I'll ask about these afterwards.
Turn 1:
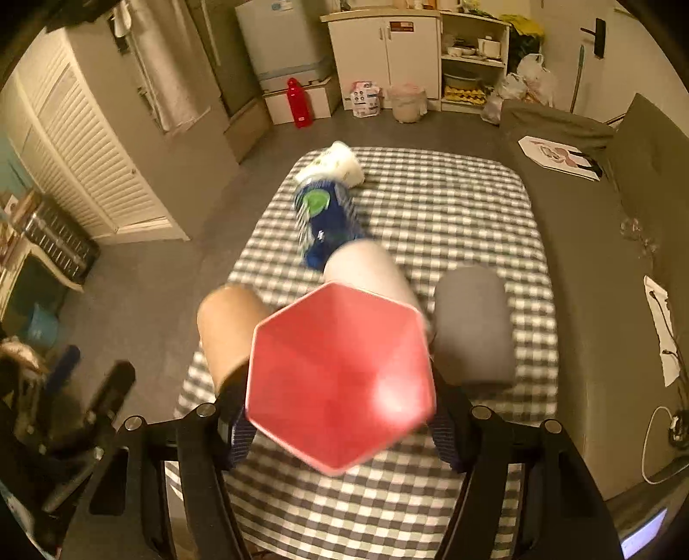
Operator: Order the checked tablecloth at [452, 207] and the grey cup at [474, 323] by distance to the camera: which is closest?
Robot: grey cup
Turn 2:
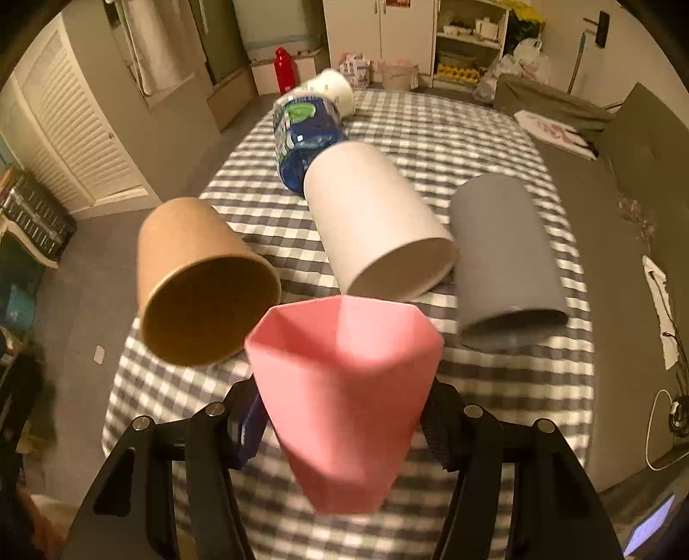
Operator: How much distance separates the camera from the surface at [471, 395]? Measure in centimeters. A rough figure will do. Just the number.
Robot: 14
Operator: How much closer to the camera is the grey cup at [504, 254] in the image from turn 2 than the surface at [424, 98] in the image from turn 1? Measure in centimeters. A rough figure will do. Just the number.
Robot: 116
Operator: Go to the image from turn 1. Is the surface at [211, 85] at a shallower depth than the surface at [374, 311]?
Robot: nope
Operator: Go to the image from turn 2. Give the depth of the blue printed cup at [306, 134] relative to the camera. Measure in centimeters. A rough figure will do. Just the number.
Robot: 18
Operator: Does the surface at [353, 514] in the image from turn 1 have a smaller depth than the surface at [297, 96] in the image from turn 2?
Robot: yep
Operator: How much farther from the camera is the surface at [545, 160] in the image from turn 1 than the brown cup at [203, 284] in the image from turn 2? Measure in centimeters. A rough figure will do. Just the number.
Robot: 46
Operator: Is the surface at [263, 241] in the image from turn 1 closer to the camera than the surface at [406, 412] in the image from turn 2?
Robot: nope
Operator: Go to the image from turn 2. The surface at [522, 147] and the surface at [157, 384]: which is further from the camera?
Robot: surface at [522, 147]
